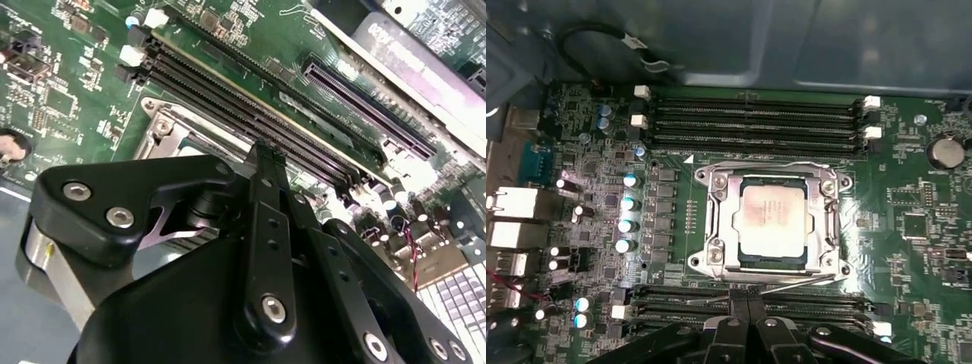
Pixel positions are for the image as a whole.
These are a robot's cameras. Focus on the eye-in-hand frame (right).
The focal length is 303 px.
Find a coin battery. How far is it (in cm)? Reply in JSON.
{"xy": [946, 150], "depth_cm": 19.4}
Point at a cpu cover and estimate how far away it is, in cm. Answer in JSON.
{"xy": [715, 220], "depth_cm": 18.8}
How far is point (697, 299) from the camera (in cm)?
18.4
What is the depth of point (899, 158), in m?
0.200
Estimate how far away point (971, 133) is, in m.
0.202
